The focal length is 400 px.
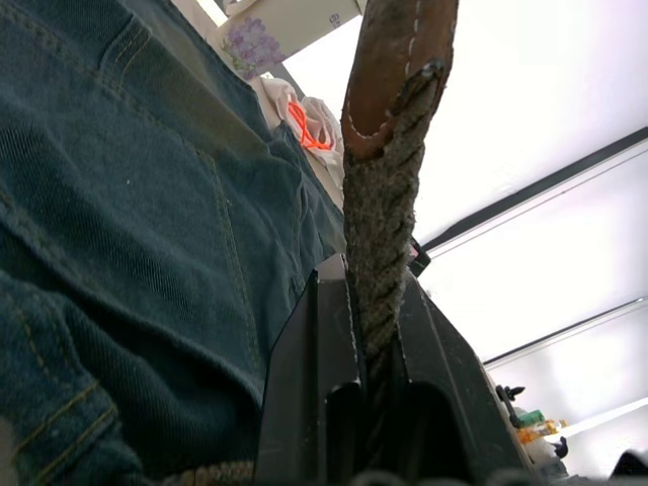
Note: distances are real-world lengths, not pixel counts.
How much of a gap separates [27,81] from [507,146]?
3.971 ft

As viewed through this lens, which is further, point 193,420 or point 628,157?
point 628,157

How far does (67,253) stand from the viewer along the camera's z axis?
13.4cm

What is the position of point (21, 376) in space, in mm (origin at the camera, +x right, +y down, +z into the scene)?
(-70, 31, 91)

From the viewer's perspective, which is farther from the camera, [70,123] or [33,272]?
[70,123]

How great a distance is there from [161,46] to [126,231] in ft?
0.539

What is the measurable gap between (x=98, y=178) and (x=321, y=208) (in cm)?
30.4

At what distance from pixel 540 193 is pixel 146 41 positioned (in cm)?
133.1

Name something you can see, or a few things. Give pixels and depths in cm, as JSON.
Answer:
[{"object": "braid", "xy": [378, 233], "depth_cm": 6.3}]

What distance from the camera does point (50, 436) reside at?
3.44 inches

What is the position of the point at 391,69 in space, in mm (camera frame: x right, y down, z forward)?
(11, -27, 62)

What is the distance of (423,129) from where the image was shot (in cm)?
6.1

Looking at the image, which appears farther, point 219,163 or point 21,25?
point 219,163

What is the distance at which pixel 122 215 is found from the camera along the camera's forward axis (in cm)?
16.5

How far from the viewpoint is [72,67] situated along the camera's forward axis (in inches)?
7.44

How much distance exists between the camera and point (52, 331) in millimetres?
102

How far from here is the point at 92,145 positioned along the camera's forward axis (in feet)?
0.570

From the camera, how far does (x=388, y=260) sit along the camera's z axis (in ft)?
0.206
